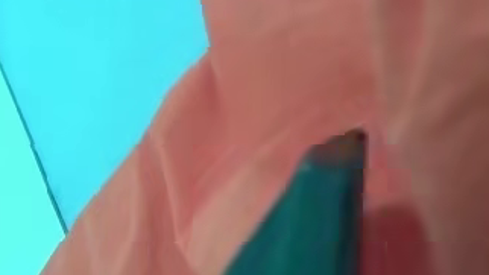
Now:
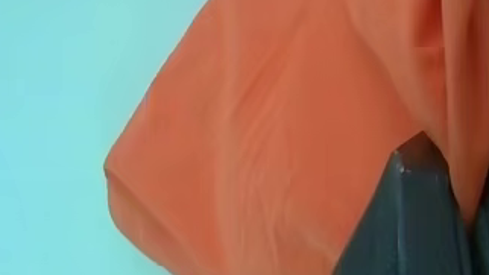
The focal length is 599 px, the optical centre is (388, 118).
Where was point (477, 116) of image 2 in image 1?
moved
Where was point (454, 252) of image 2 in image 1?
on the gripper
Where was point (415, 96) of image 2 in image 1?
moved
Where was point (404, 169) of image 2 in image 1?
on the gripper
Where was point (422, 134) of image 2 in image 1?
on the gripper
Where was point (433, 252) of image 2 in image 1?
on the gripper
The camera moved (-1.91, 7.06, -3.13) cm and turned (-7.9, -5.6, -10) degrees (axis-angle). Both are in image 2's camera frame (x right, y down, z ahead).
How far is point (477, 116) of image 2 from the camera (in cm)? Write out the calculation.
In image 1: it moved, so can't triangulate
Depth ≈ 7.1 cm
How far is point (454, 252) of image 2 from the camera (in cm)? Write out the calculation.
In image 1: it moves with the camera, so can't triangulate
Depth ≈ 6.7 cm
